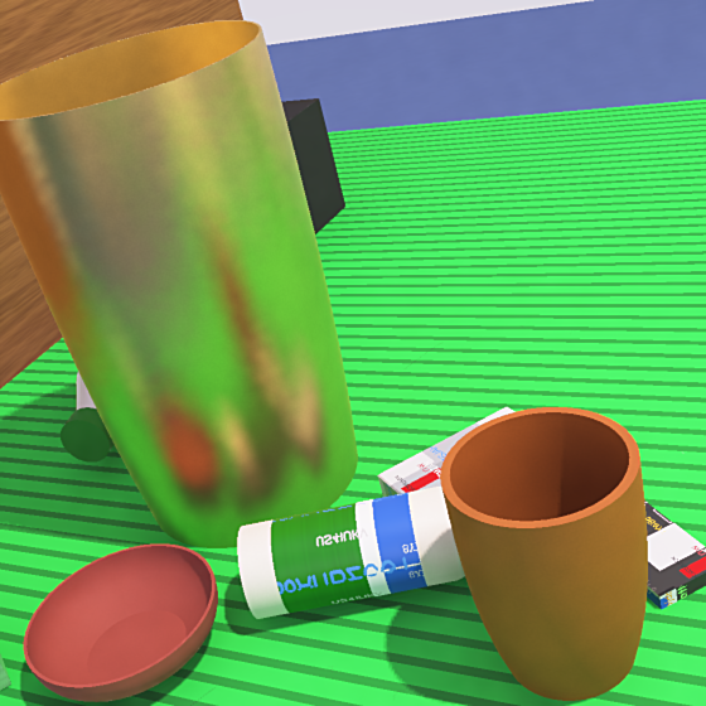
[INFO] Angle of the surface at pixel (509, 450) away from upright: 1°
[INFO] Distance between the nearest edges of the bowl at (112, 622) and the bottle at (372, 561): 1.4 cm
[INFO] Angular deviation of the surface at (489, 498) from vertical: 2°
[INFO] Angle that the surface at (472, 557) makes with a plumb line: 2°
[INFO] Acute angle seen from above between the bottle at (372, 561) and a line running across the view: 2°
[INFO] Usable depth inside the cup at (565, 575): 8.8 cm
